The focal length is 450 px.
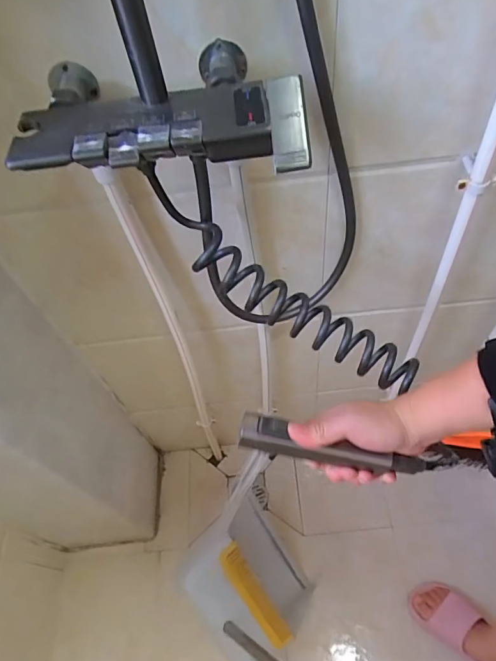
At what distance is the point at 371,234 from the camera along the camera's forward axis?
660mm

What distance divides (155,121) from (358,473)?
36.0cm

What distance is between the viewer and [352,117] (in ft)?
1.749

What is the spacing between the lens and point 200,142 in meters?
0.383

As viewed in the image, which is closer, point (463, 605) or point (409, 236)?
point (409, 236)

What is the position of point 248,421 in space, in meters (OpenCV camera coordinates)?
(0.001, 0.085, 0.415)

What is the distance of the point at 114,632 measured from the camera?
1.072 m

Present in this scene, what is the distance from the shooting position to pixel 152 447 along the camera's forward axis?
1231 mm

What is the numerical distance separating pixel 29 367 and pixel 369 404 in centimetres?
54.2

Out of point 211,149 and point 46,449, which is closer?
point 211,149

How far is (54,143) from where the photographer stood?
394mm

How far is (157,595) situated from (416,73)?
1193 millimetres

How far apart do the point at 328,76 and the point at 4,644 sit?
1221mm

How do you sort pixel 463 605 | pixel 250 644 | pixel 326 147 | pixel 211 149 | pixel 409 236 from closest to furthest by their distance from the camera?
pixel 211 149 < pixel 326 147 < pixel 409 236 < pixel 250 644 < pixel 463 605

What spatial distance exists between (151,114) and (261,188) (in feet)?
0.677

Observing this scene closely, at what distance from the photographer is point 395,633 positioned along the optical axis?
1004 mm

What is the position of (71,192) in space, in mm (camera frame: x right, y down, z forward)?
(-221, -172, 585)

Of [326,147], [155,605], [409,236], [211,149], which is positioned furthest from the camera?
[155,605]

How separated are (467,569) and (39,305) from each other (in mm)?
1123

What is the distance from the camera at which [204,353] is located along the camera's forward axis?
0.892 m

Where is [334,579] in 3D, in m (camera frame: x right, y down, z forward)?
(0.216, 0.621, 1.085)

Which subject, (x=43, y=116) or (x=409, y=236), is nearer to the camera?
(x=43, y=116)

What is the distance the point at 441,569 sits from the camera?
107.7 centimetres
